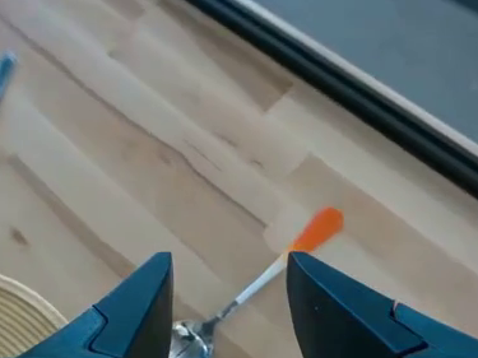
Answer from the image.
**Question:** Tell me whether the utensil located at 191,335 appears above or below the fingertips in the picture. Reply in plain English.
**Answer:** The utensil located at 191,335 appears below the fingertips in the picture.

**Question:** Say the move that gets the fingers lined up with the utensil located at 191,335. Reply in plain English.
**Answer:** Aligning the claw with the utensil located at 191,335 in the end effector's frame takes 0.6 inches to the left and 5.6 inches down.

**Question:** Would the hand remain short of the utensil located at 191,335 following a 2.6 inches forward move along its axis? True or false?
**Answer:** True.

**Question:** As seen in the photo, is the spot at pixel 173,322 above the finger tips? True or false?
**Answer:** False.

